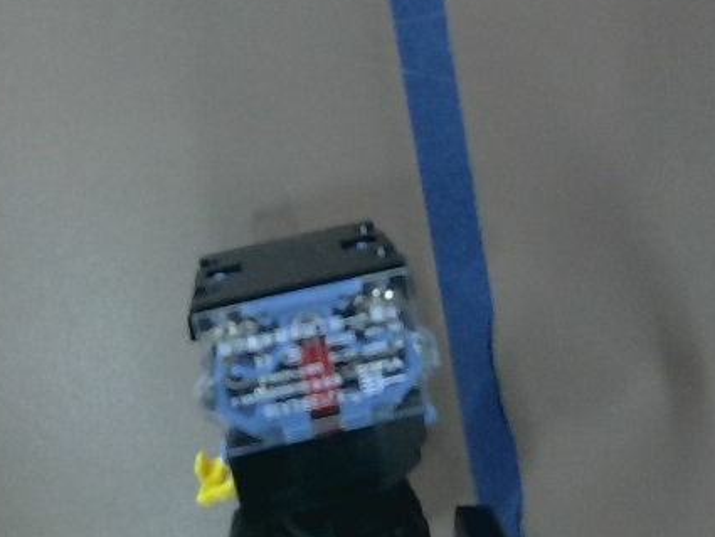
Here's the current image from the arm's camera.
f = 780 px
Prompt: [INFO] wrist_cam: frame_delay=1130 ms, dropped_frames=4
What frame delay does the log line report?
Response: 1130 ms

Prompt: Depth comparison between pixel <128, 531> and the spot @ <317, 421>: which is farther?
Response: Pixel <128, 531>.

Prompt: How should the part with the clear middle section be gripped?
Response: Gently, by its sides, without crushing the clear casing

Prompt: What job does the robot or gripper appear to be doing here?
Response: Possibly picking up or placing an electrical part

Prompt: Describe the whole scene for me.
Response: A blurry view looks down on a plain greyish surface with a strip of blue tape running down it. Left of the tape is a blocky device with black ends and a clear, light blue middle that has a red part in it. A small yellow piece sticks out near its lower left, and dark shapes sit at the bottom edge.

